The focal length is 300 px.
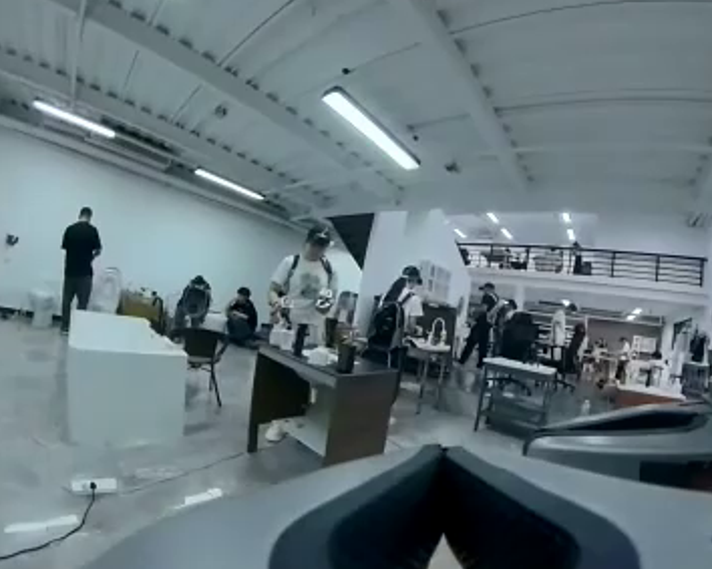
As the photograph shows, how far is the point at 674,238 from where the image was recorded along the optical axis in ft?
10.613

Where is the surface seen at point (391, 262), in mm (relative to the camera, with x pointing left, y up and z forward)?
(-511, 332, 4486)

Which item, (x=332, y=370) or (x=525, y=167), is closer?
(x=332, y=370)

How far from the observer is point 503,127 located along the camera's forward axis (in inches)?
92.58

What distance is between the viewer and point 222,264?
5155 millimetres

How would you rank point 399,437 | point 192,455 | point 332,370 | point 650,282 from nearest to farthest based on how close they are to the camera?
1. point 332,370
2. point 192,455
3. point 399,437
4. point 650,282

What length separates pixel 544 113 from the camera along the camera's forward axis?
1.973 metres

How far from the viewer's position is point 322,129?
3.264 meters

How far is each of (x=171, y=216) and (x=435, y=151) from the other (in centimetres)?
392.8

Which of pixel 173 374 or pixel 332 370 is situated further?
pixel 173 374

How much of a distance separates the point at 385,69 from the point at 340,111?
48.0 centimetres

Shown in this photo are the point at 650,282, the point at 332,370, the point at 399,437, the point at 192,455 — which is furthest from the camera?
the point at 650,282

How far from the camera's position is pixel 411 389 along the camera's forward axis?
351.4 centimetres

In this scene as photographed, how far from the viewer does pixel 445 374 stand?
3675 mm

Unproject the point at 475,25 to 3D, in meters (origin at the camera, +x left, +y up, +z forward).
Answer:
(-0.631, 1.632, 1.449)

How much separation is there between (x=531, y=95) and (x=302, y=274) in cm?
219.7

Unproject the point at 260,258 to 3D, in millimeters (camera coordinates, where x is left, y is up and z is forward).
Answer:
(1697, 462, 5497)

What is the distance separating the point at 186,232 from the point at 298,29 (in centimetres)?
369.5

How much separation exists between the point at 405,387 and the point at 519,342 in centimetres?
170.1

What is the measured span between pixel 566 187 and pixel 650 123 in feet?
4.207

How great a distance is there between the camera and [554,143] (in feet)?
7.498

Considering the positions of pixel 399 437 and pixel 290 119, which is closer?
pixel 399 437

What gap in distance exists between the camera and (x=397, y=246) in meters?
4.443
